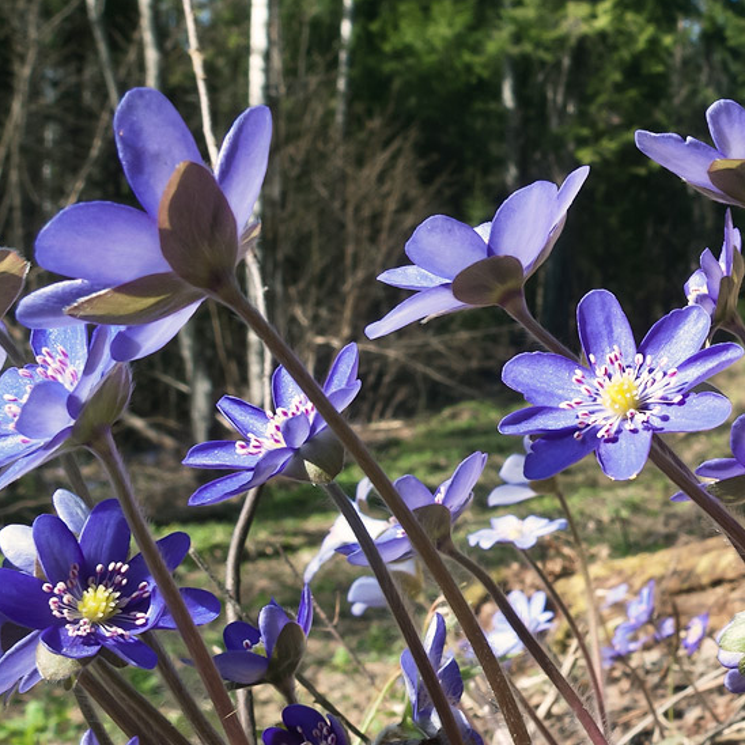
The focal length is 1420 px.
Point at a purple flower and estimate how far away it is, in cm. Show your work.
Position in the image: (154, 235)
Endpoints: (67, 325), (261, 106)
Size in the image = sqrt((261 - 67)^2 + (325 - 106)^2) = 293 px
Actual size ≈ 2.7 cm
Depth = focal length * actual size / size in the image = 1420 * 2.7 / 293 = 13.1 cm
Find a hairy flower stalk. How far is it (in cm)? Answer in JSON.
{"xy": [486, 661], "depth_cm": 14.5}
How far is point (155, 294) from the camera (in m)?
0.13
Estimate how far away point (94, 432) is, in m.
0.14
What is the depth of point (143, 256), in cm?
13.0
